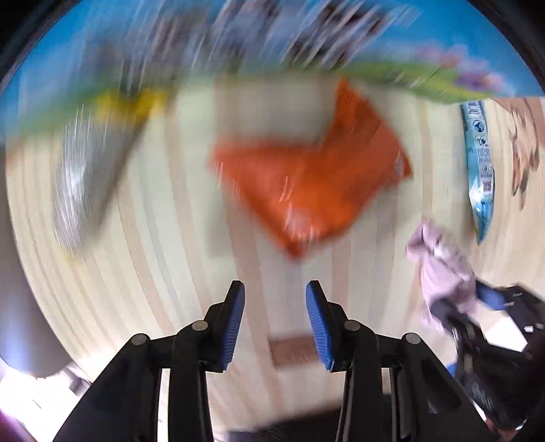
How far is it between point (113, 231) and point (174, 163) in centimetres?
8.5

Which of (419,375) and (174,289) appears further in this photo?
(174,289)

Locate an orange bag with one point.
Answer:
[307, 176]

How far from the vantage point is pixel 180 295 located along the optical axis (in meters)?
0.170

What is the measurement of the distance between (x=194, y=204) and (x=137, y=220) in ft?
0.179

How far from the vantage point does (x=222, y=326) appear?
0.079m

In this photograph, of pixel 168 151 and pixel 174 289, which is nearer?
pixel 168 151

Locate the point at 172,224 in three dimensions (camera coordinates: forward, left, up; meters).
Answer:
(0.149, 0.079, 0.005)

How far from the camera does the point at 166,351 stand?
66 millimetres

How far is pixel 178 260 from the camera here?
158 millimetres

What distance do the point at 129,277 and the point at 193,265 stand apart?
0.073 m

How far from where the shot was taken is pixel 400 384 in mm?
49

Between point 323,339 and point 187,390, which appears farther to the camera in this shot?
point 323,339

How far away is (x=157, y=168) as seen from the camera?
134 millimetres

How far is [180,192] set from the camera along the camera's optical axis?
0.142m

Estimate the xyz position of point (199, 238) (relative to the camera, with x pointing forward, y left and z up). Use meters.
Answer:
(0.154, 0.058, -0.006)

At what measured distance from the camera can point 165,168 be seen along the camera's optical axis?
135 mm

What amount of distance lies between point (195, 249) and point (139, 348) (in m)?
0.104
